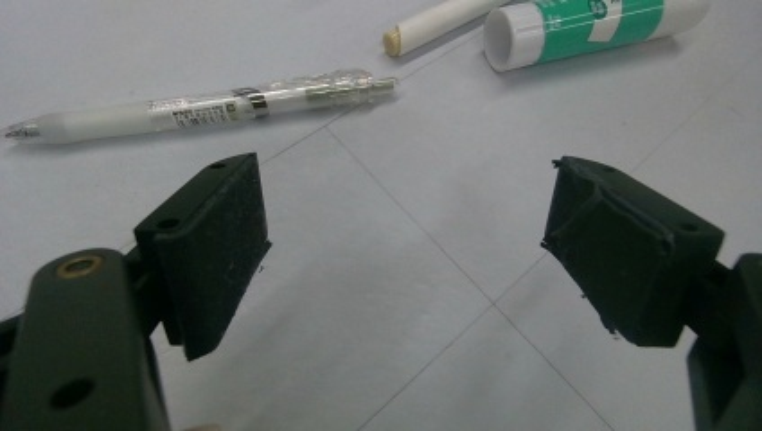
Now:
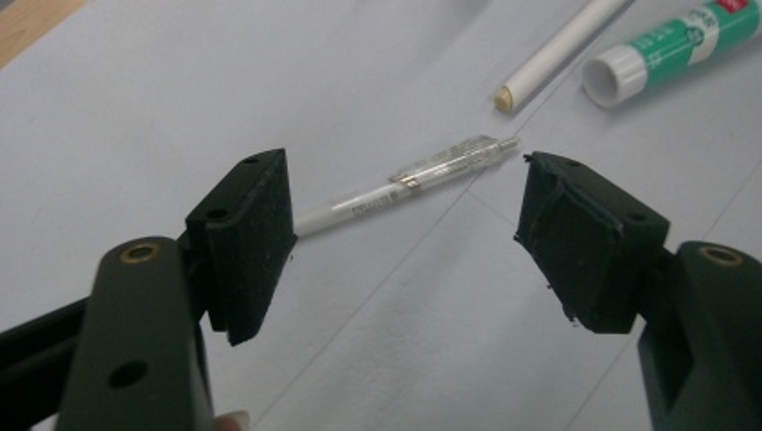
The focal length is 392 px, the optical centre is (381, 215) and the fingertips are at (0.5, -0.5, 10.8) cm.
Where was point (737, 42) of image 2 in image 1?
[637, 35]
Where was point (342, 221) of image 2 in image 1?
[161, 130]
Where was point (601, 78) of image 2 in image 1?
[497, 34]
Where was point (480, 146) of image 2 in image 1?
[350, 77]
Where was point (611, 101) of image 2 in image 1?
[506, 64]
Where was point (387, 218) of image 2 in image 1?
[222, 138]
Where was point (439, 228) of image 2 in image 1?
[281, 159]
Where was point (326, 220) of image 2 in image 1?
[139, 124]
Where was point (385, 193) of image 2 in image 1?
[220, 103]
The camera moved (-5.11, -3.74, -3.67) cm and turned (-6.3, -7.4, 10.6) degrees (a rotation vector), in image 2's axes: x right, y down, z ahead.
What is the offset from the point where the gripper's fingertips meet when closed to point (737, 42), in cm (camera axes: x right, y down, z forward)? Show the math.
Match in image 1: (637, 35)
Lens distortion: small
Without the rotation = (637, 35) rotated by (6.3, 7.4, -10.6) degrees = (688, -100)
Disparity in y = -100 - 42 = -142 px
Pixels from centre = -100 - 215 = -315 px
Depth = (focal length × move down - pixels from centre × move ahead) / disparity = (392 × (-3.74) - (-315) × (-3.67)) / (-142) = (-1466.08 - 1156.05) / (-142) = -2622.13 / (-142) = 18.5 cm
Right of the camera ≈ 17.0 cm
Down from the camera ≈ -8.3 cm
From the fingertips = (right, down, depth) - fingertips = (17.0, -8.3, 18.5) - (0.5, -0.5, 10.8) = (16.5, -7.8, 7.7) cm
Would closing now pinch that exact spot? no
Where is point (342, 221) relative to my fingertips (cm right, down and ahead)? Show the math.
Match in image 1: (161, 130)
Lens distortion: small
Without the rotation = (161, 130) rotated by (6.3, 7.4, -10.6) degrees = (204, 127)
Disparity in x = 204 - 342 = -138 px
Pixels from centre = 204 - 381 = -177 px
Depth = (focal length × move right - pixels from centre × move ahead) / disparity = (392 × (-5.11) - (-177) × (-3.67)) / (-138) = (-2003.12 - 649.59) / (-138) = -2652.71 / (-138) = 19.2 cm
Right of the camera = (x - centre x) × depth / focal length = (342 - 381) × 19.2 / 392 = -1.9 cm
Down from the camera = (y - centre y) × depth / focal length = (221 - 215) × 19.2 / 392 = 0.3 cm
From the fingertips = (right, down, depth) - fingertips = (-1.9, 0.3, 19.2) - (0.5, -0.5, 10.8) = (-2.4, 0.8, 8.4) cm
Would closing now pinch that exact spot? no
